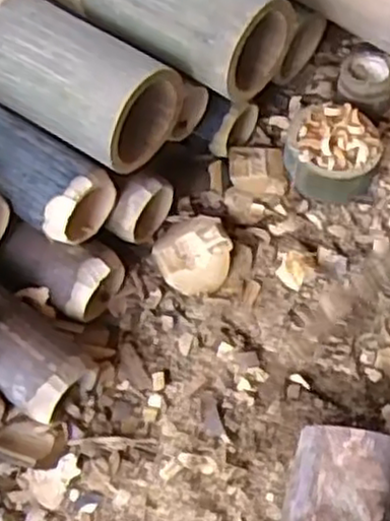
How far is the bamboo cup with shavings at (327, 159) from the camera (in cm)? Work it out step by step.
Endpoints: (332, 101), (332, 204)
Real span ~ 8.5 cm
Span in the image = 204 - 101 = 103 px
Focal length ~ 750 px
Distance from the camera = focal length * real span / span in the image = 750 * 8.5 / 103 = 61.9 cm
